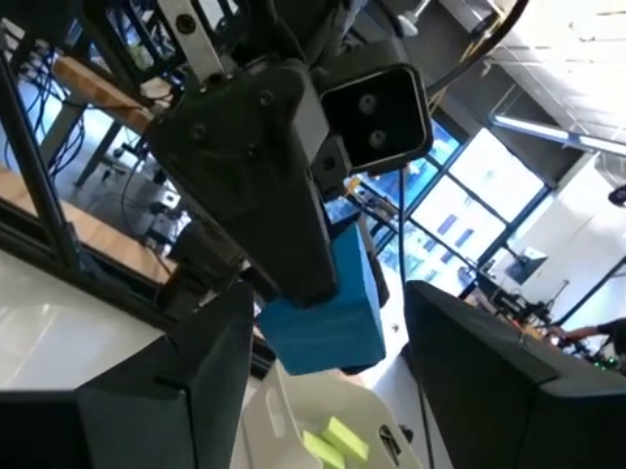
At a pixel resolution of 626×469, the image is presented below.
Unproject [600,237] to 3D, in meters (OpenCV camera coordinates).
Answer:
(2.760, 0.030, 4.133)

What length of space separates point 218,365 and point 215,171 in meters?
0.077

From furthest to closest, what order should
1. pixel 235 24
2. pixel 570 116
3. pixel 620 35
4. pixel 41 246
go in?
pixel 570 116
pixel 620 35
pixel 41 246
pixel 235 24

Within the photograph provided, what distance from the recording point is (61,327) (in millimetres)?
429

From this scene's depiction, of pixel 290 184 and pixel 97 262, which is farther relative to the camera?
pixel 97 262

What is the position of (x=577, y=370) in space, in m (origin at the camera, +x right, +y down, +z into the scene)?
(0.040, 0.021, 0.065)

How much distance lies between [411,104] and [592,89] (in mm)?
4597

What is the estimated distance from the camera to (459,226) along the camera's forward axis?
471.6 centimetres

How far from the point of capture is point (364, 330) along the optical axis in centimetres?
11.1

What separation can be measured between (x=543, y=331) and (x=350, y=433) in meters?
3.399

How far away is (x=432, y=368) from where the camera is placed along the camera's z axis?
3.58 inches

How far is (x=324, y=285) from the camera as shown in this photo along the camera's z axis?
0.345 ft

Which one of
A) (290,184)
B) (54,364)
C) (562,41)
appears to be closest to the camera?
(290,184)

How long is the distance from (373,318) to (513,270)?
4.332m

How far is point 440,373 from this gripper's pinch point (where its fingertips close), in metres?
0.031

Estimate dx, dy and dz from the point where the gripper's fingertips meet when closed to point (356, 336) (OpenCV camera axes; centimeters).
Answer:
(0.4, 1.0, 0.4)

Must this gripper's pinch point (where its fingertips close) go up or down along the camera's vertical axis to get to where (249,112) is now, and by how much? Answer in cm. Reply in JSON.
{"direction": "up", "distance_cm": 5.6}

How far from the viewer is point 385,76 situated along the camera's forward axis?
0.585 ft

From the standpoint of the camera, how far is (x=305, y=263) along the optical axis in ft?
0.359

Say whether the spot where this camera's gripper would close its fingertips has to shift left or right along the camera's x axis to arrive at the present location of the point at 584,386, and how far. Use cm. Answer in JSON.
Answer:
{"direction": "right", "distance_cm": 3.1}

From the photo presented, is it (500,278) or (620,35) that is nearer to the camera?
(620,35)

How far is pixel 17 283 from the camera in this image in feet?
1.434

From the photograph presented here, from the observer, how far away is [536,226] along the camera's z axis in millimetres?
4619

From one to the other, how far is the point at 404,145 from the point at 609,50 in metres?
4.133

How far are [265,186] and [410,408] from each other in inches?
121.11

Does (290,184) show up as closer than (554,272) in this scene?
Yes

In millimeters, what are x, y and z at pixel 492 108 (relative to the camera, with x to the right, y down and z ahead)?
(1923, -1352, 4590)
